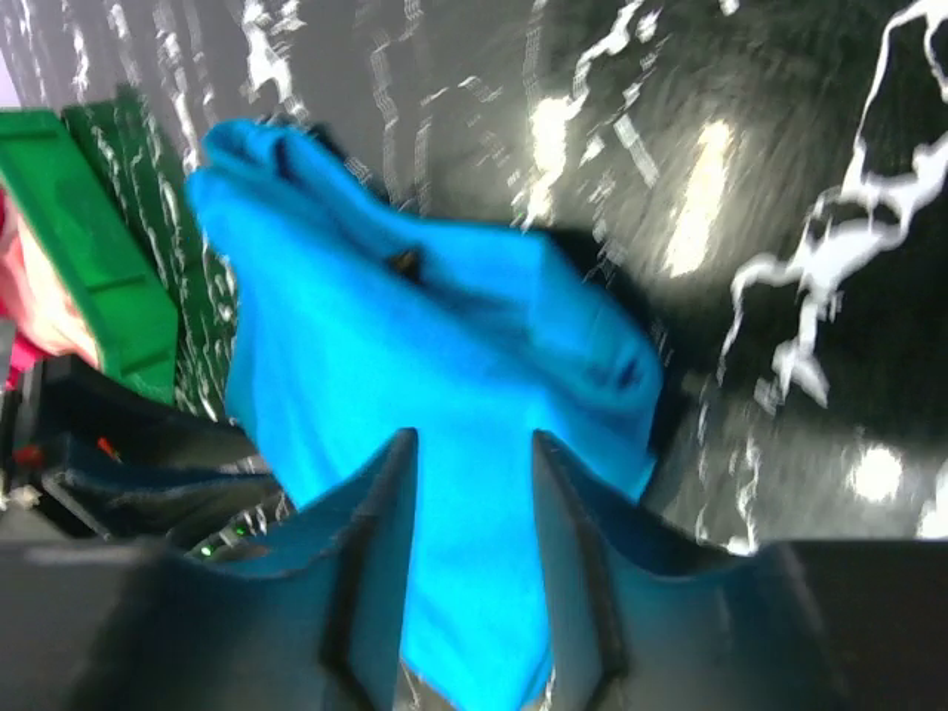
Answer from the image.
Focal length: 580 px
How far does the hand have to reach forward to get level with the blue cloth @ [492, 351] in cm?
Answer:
3
